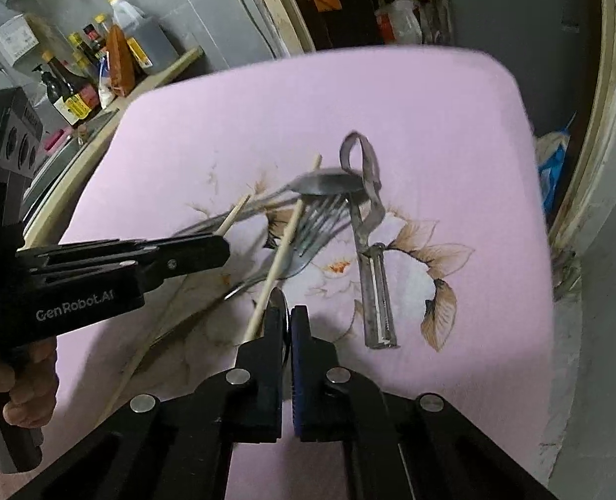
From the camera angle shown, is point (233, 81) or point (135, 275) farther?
point (233, 81)

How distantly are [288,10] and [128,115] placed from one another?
1.315ft

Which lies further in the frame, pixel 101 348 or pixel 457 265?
pixel 101 348

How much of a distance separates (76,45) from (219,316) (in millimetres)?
1004

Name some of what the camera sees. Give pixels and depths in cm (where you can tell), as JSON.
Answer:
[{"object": "peeler", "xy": [373, 270], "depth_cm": 15.4}, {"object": "small spoon", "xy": [278, 300]}]

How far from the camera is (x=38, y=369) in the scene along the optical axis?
0.095 meters

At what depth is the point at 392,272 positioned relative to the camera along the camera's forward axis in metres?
0.149

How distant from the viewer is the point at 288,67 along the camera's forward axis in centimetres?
28.8

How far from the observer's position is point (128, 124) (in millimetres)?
342

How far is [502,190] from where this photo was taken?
0.482 feet

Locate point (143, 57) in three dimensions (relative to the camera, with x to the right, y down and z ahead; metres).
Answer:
(-0.382, -0.461, 0.538)

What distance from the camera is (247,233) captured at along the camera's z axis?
0.203 metres

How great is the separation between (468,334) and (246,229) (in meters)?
0.153

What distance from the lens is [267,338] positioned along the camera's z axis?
10.0 centimetres

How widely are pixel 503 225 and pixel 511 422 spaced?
9.7 cm

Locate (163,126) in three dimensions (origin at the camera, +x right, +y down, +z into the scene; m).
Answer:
(-0.172, -0.149, 0.316)

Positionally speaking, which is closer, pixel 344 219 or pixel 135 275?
pixel 135 275

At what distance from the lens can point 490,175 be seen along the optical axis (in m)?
0.155
